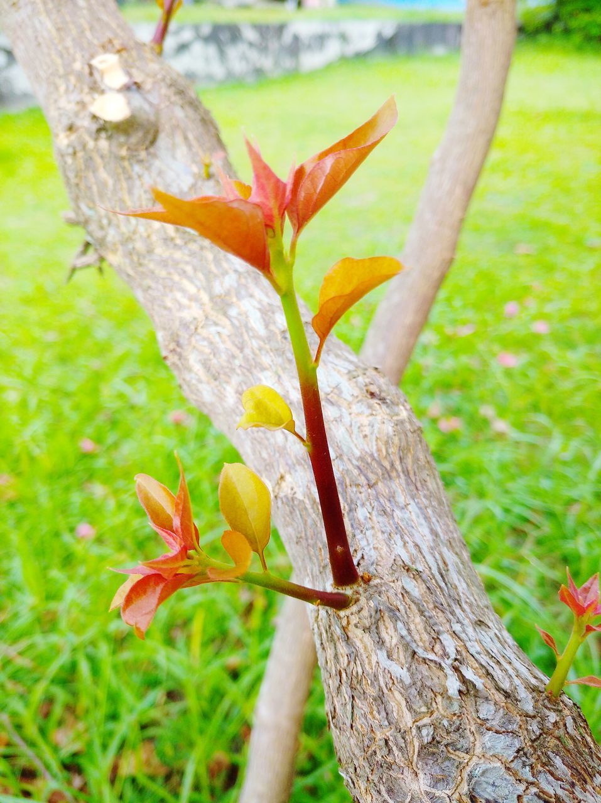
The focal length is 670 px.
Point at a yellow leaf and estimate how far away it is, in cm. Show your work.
Pixel: (246, 505)
Endpoints: (232, 462), (264, 567)
Span in pixels = √((264 − 232)² + (567 − 462)²) = 110 px
Real span ≈ 3.3 cm
Distance = focal length × real span ÷ span in pixels = 670 × 3.3 ÷ 110 = 20.1 cm
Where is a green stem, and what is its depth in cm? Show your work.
Pixel: (319, 444)
Endpoints: (290, 268), (345, 584)
Span in pixels = √((345 − 290)² + (584 − 268)²) = 321 px
Real span ≈ 9.1 cm
Distance = focal length × real span ÷ span in pixels = 670 × 9.1 ÷ 321 = 19.0 cm
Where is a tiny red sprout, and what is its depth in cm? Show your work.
Pixel: (173, 561)
Endpoints: (140, 637), (180, 463)
Span in pixels = √((180 − 140)² + (637 − 463)²) = 179 px
Real span ≈ 4.9 cm
Distance = focal length × real span ÷ span in pixels = 670 × 4.9 ÷ 179 = 18.3 cm
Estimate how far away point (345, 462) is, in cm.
26.7
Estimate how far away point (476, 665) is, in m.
0.22
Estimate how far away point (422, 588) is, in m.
0.23
